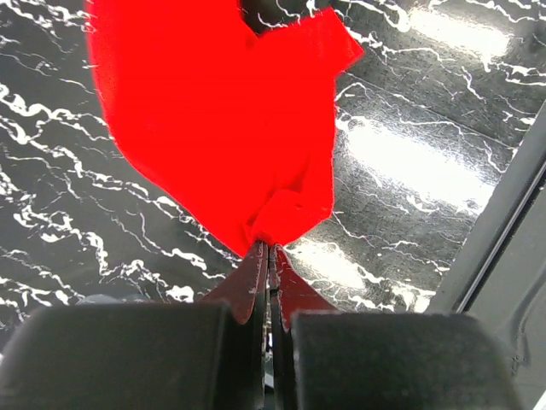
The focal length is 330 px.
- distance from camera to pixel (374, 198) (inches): 16.0
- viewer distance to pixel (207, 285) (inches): 3.7
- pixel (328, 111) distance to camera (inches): 14.9
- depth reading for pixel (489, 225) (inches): 15.4
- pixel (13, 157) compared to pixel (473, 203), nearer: pixel (473, 203)
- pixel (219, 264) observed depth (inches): 17.6
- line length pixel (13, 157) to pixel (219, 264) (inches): 13.6
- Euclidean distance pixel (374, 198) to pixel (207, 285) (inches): 13.7
